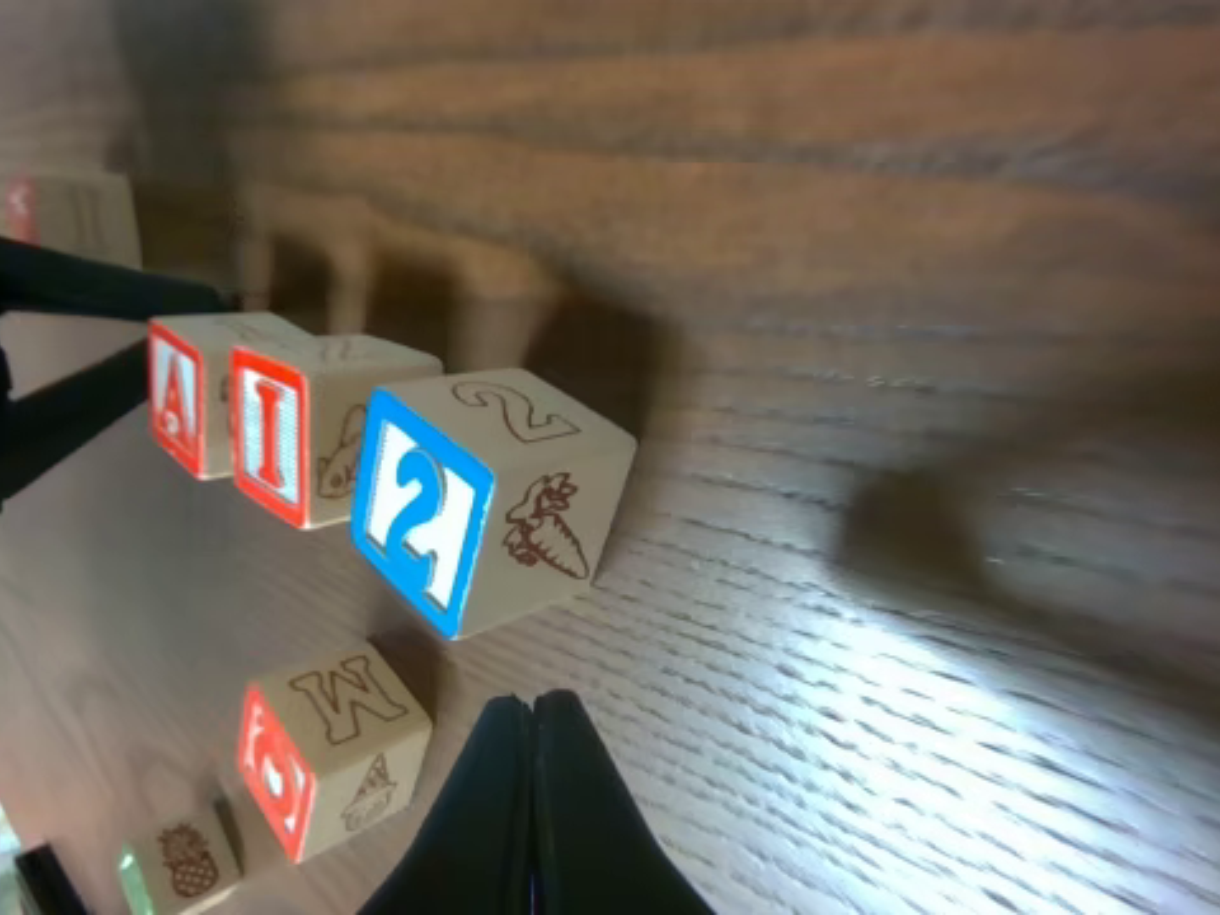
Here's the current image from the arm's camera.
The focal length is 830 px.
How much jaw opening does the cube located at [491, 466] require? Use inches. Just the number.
1.6
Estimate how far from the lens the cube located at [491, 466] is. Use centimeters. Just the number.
10.9
